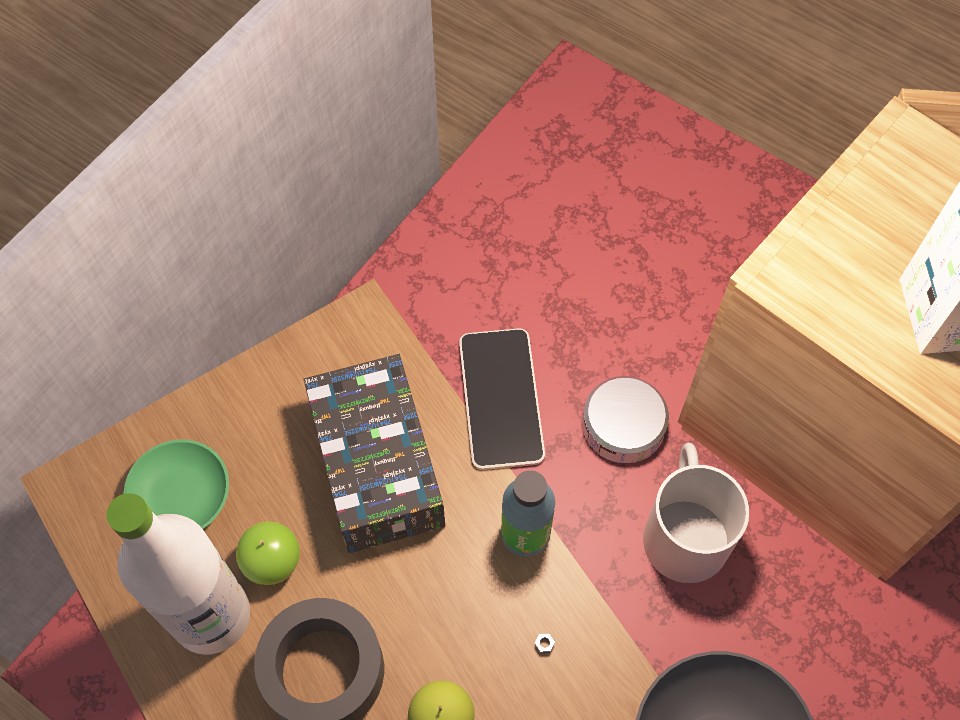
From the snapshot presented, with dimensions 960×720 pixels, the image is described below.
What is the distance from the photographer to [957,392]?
0.934 metres

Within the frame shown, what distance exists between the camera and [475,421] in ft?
4.056

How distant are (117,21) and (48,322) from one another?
125.1 cm

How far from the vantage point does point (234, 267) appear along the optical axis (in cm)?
154.4

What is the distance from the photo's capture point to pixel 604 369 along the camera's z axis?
1273mm

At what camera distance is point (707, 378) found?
1.123m

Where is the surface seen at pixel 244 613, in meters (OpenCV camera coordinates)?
(-0.220, 0.237, 1.134)

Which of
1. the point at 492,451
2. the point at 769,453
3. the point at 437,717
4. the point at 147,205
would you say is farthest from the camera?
the point at 147,205

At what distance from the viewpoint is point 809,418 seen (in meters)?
1.044

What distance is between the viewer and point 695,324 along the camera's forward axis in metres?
1.296

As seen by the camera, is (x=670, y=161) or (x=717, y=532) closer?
(x=717, y=532)

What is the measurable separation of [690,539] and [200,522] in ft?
1.576

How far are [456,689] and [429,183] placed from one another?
1033 millimetres

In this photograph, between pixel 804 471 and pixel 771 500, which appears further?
pixel 771 500

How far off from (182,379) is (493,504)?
571mm

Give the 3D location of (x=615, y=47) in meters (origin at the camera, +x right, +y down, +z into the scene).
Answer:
(0.257, -0.593, 2.300)

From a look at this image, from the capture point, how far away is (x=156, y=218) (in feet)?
4.372
